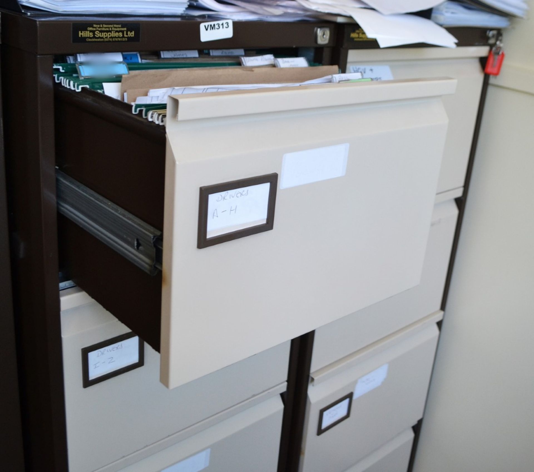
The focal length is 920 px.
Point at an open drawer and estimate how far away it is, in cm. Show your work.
Position in the image: (275, 204)
Edge pixels: (64, 265), (438, 161)
Apparent size = √((438 − 64)² + (265 − 161)²) = 388 px
Physical size ≈ 50.8 cm
Distance from the camera = focal length × physical size ÷ apparent size = 920 × 50.8 ÷ 388 = 120.5 cm
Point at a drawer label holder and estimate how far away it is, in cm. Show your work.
Position in the image: (236, 210)
Edge pixels: (198, 230), (276, 185)
Apparent size = √((276 − 198)² + (230 − 185)²) = 90 px
Physical size ≈ 11.0 cm
Distance from the camera = focal length × physical size ÷ apparent size = 920 × 11.0 ÷ 90 = 112.4 cm
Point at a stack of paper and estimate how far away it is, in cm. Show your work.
Position in the image: (168, 91)
Edge pixels: (136, 98), (361, 75)
Apparent size = √((361 − 136)² + (98 − 75)²) = 226 px
Physical size ≈ 30.3 cm
Distance from the camera = focal length × physical size ÷ apparent size = 920 × 30.3 ÷ 226 = 123.3 cm
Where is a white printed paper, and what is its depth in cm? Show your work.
Position in the image: (313, 165)
Edge pixels: (281, 175), (348, 155)
Apparent size = √((348 − 281)² + (175 − 155)²) = 70 px
Physical size ≈ 9.1 cm
Distance from the camera = focal length × physical size ÷ apparent size = 920 × 9.1 ÷ 70 = 119.6 cm
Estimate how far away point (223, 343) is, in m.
1.20
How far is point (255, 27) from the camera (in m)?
1.42
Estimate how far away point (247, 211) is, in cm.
113.9
